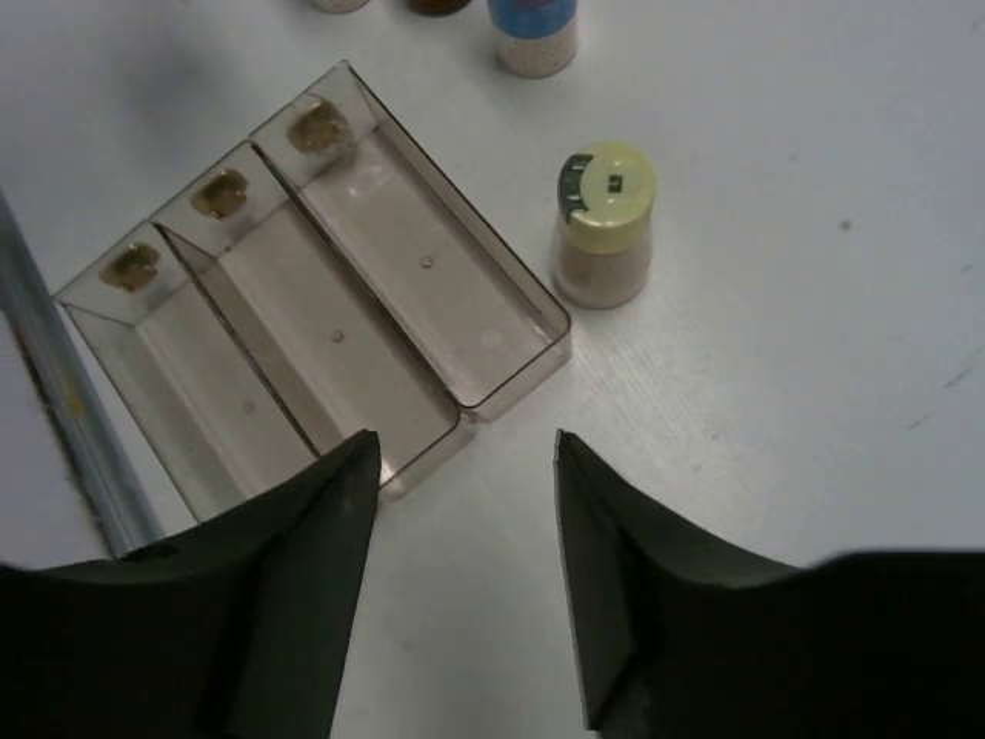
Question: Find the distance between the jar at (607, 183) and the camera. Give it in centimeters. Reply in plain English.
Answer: Around 29.0 cm.

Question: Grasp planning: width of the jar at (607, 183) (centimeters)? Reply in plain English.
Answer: Close to 4.6 cm.

